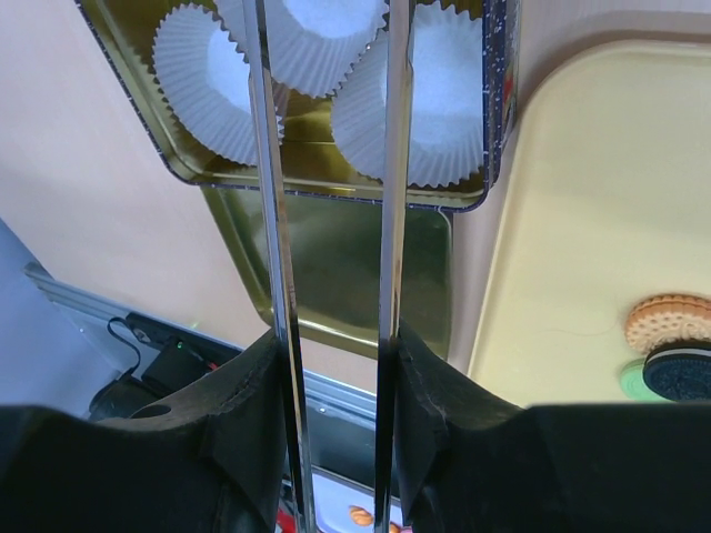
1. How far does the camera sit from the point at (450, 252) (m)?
That's 0.265 m.
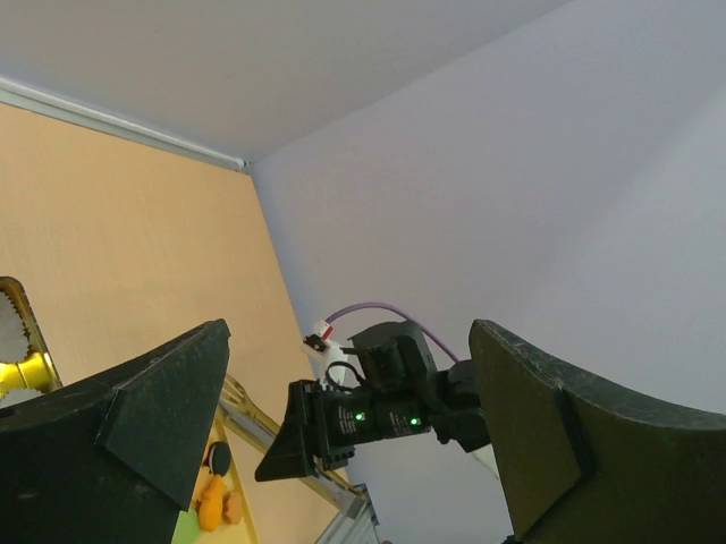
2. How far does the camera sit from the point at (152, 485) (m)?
That's 0.096 m.
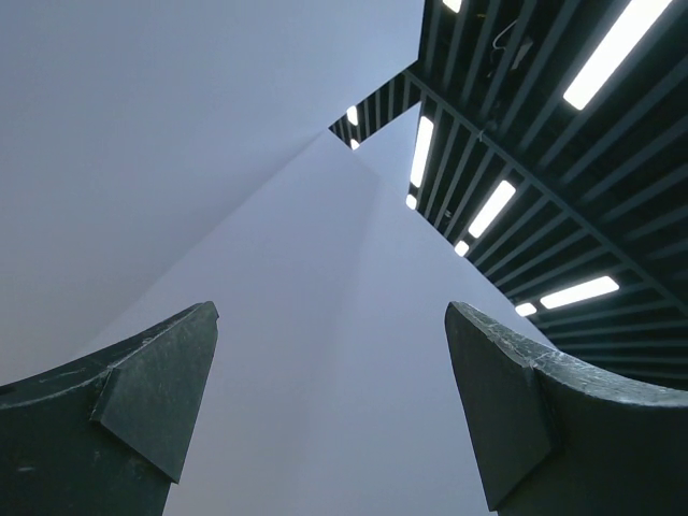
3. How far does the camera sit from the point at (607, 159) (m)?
That's 2.147 m.
